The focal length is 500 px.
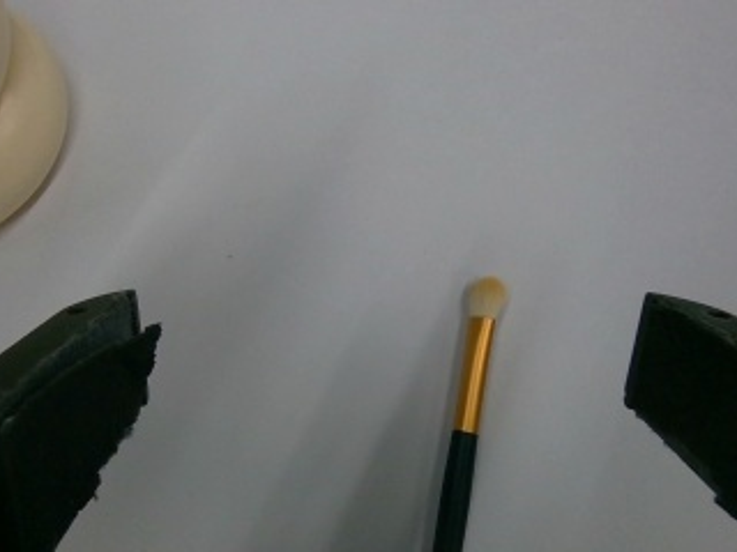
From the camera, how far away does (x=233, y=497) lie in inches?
5.85

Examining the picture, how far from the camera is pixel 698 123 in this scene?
0.629 feet

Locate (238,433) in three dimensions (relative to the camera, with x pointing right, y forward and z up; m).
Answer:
(-0.041, 0.155, -0.050)

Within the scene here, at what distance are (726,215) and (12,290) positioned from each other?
251 mm

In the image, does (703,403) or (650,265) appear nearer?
(703,403)

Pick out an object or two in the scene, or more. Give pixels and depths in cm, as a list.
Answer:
- slim make-up brush (473,399): 15.1 cm

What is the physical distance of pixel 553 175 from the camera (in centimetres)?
18.4

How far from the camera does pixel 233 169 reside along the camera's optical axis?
0.603 ft

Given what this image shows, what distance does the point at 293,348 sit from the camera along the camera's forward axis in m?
0.163

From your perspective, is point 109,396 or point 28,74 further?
point 28,74

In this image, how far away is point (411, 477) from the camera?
0.151 m

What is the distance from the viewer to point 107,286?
0.169 meters

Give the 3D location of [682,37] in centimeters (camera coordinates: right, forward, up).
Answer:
(12.4, 20.4, 9.5)

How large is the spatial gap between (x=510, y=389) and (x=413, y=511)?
48 mm

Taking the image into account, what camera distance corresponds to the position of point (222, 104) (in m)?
0.193

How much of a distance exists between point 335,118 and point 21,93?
107 millimetres

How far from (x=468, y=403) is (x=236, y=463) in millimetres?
73

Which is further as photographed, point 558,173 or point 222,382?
point 558,173
